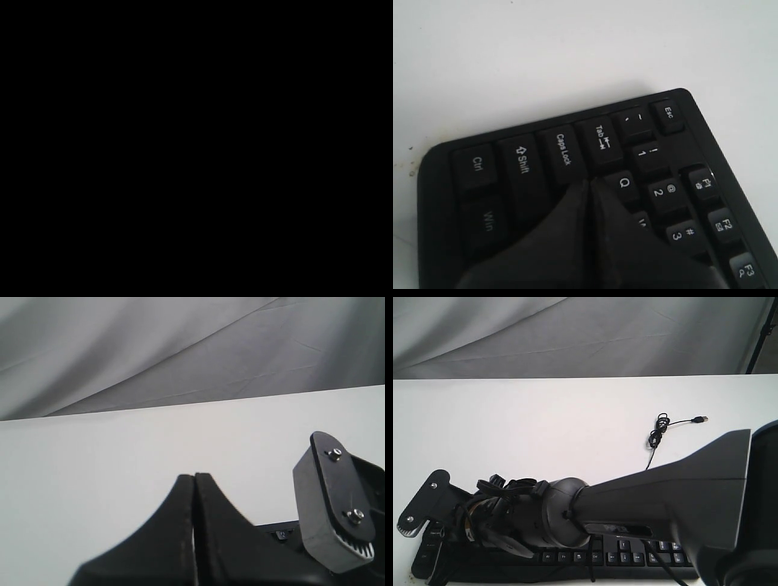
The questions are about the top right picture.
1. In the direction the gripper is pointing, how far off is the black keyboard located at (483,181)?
1.0 cm from the fingertips.
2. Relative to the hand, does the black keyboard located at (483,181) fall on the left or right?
From what I can see, left.
